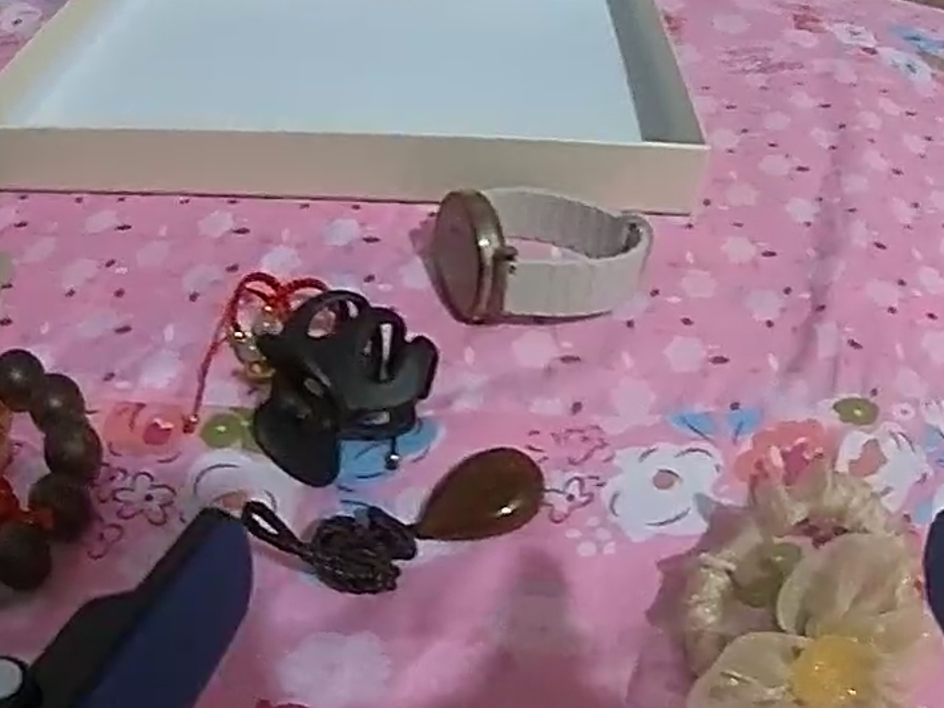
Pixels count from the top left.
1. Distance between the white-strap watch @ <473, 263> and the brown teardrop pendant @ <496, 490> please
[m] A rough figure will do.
0.08 meters
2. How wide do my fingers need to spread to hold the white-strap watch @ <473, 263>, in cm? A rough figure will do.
8 centimeters
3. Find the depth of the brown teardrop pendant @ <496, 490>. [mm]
223 millimeters
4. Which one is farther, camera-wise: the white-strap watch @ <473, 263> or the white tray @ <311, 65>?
The white tray
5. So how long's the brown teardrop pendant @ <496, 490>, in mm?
36 millimeters
